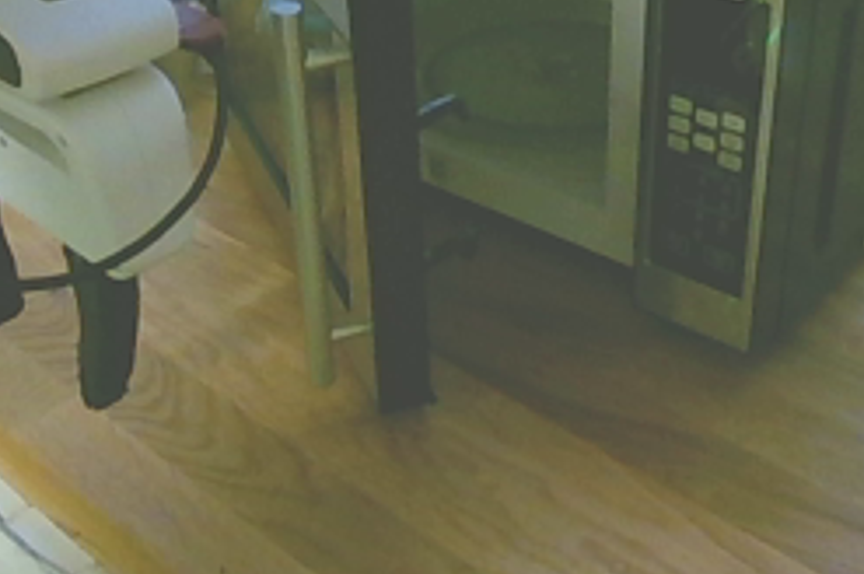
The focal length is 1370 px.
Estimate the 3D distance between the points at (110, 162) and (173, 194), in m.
0.032
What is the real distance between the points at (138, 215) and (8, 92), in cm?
6.5
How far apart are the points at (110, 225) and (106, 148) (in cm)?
3.0
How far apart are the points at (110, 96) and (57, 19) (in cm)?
3.3
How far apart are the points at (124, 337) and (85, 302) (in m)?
0.033
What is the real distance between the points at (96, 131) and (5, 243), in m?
0.178
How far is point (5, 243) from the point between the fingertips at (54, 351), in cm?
5.6
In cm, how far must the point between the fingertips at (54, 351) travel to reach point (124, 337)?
6.3
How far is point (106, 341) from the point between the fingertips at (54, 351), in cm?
6.5
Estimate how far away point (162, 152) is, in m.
0.516
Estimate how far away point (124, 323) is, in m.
0.590
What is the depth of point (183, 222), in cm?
53.3
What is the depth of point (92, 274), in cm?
55.7
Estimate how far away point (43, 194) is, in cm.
54.1
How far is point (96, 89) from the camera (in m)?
0.503
